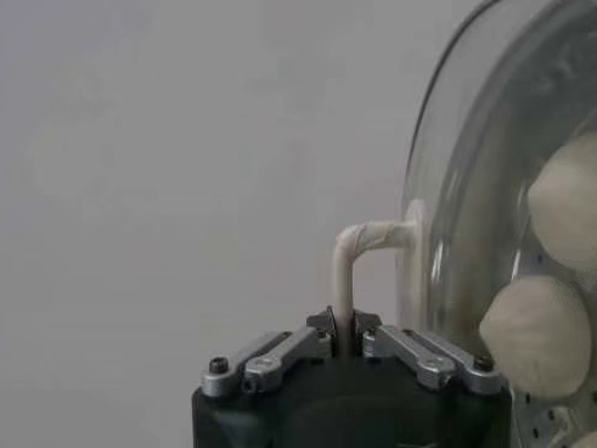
Find the distance between the spot at pixel x=73, y=199 and the camera. (Unit: centimeters) Answer in JSON. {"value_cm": 52.5}
Find the distance between the spot at pixel x=201, y=164 and the camera. (Unit: centimeters) Answer in JSON. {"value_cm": 53.9}
Find the distance between the spot at pixel x=381, y=67 and the camera. (Unit: centimeters) Answer in JSON. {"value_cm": 56.4}
Find the distance between the spot at pixel x=218, y=252 and the camera. (Unit: centimeters) Answer in JSON. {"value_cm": 52.6}
Find the distance between the spot at pixel x=280, y=242 and the camera. (Unit: centimeters) Answer in JSON. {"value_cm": 53.0}
Find the distance between the spot at pixel x=136, y=326 and the camera. (Unit: centimeters) Answer in JSON. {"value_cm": 51.1}
